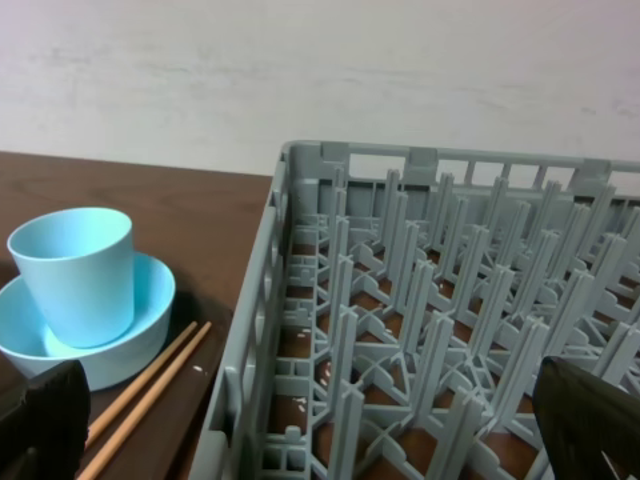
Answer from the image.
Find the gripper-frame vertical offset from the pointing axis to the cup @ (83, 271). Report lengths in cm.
Down 6 centimeters
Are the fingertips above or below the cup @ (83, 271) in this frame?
Below
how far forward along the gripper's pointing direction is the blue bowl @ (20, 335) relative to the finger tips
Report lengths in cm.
17 centimeters
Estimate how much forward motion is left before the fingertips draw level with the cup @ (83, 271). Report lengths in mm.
167 millimeters
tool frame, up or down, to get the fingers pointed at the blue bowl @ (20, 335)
Down
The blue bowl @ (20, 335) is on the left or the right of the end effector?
Left
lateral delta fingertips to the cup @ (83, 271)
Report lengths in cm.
Left 15 centimeters
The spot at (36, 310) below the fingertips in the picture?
No
